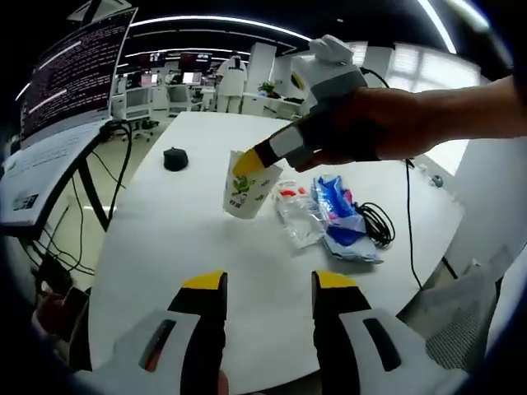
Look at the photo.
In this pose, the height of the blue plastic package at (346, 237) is two inches.
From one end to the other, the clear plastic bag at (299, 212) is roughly five inches.
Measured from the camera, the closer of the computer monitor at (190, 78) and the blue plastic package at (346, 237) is the blue plastic package.
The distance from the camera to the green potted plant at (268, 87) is one hundred thirty-two inches.
